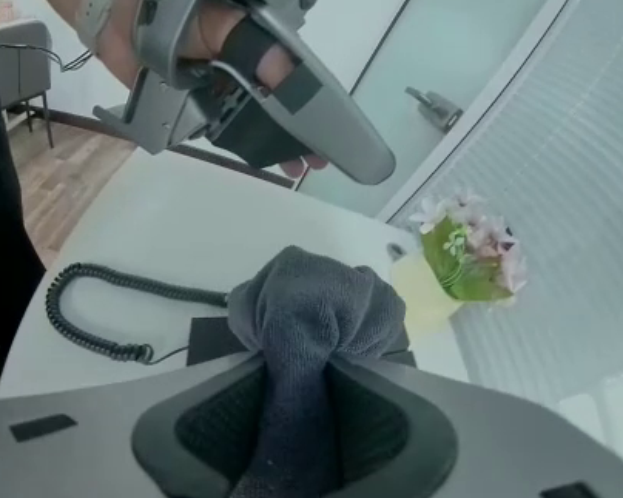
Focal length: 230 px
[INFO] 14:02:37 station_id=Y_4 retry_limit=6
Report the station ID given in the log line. The station ID is Y_4.
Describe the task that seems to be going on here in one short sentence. A gripper seems to be picking up or moving a dark grey cloth at a white table.
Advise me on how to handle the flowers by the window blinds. Hold them by the pot and keep it upright, so the petals and leaves aren't crushed.
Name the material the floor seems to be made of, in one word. Wood
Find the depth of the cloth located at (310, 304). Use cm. About 10.3 centimetres.
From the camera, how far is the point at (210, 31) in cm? About 7.3 centimetres.
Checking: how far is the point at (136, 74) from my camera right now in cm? About 9.2 centimetres.
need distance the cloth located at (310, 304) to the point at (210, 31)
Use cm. About 13.2 centimetres.
